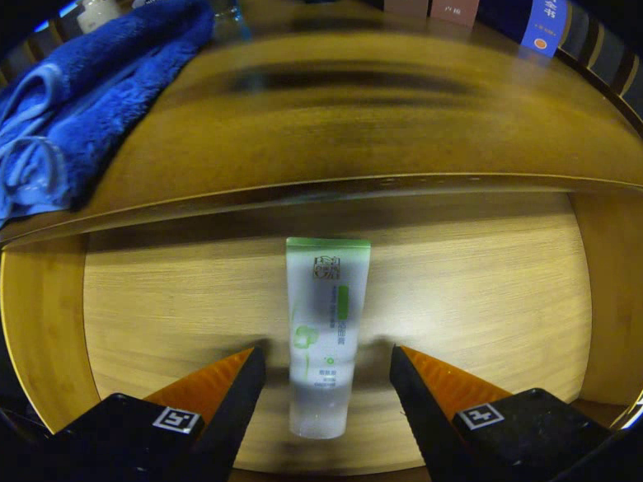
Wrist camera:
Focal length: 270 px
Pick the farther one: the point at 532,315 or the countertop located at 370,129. The point at 532,315.
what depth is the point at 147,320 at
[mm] 186 mm.
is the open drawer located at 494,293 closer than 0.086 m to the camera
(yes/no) No.
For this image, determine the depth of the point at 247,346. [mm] 176 mm.
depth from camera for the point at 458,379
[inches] 3.8 in.
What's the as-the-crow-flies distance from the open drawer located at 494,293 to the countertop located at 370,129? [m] 0.169 m.
